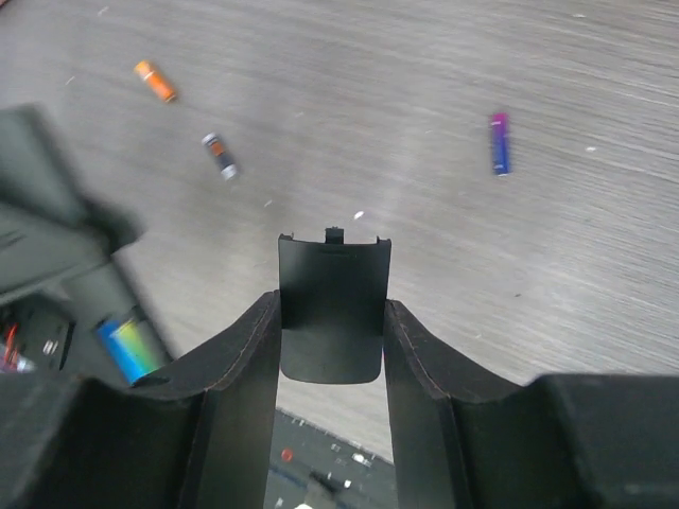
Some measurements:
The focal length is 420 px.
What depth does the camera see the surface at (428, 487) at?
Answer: 0.074 meters
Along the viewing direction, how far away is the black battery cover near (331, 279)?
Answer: 0.137 meters
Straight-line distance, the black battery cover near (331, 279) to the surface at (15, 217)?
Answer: 0.134 meters
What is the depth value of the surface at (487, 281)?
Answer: 0.315 meters
